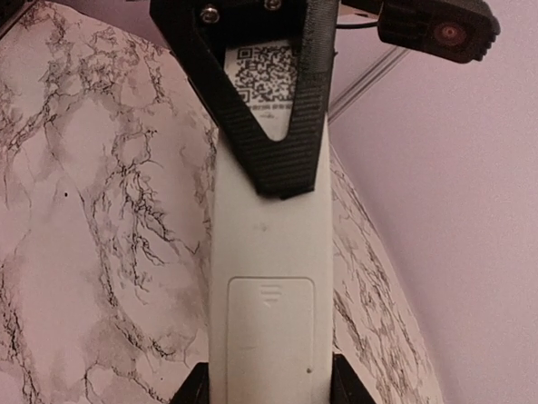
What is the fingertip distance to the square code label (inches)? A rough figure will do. around 4 inches
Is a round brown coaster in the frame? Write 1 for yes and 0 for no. 0
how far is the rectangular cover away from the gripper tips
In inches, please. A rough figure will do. around 1 inch
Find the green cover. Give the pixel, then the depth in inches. not in this picture
